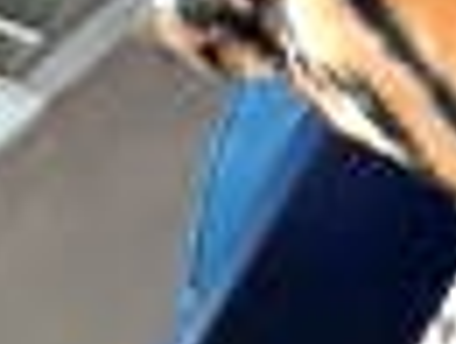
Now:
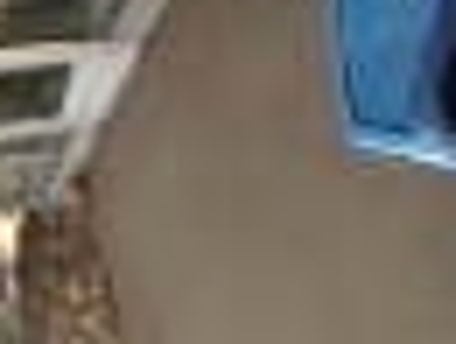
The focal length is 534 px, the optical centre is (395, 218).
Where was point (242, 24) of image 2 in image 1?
[147, 121]
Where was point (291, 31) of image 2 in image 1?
[188, 147]
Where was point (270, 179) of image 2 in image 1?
[123, 281]
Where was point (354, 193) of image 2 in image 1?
hidden
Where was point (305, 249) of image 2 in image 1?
out of view
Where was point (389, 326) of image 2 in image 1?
out of view
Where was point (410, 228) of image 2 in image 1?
out of view
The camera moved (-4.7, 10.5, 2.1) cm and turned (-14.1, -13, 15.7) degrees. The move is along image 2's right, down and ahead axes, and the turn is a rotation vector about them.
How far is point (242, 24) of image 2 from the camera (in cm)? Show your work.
Same point in image 1: (147, 121)
Lens distortion: too large to triangulate
Estimated depth: about 182.7 cm
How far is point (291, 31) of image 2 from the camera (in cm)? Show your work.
Same point in image 1: (188, 147)
Lens distortion: too large to triangulate
Estimated depth: about 162.9 cm
